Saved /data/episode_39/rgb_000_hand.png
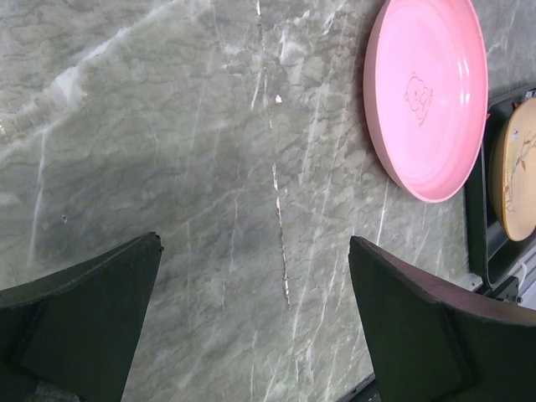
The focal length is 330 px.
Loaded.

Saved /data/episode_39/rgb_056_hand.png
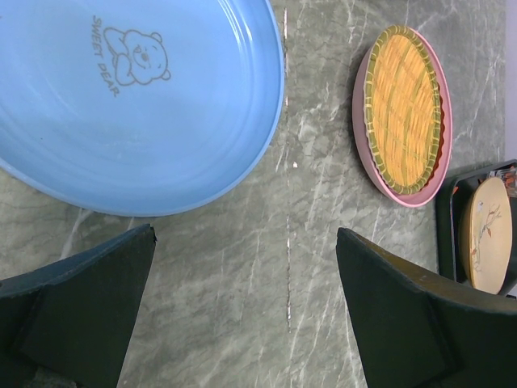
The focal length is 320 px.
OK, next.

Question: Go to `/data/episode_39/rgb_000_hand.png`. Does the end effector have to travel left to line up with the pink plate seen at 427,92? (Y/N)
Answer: N

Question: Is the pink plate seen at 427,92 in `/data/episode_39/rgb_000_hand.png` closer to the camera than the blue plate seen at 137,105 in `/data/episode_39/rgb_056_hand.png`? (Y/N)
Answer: N

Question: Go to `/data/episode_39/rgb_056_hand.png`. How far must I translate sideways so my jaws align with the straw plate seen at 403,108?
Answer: 17.1 cm to the right

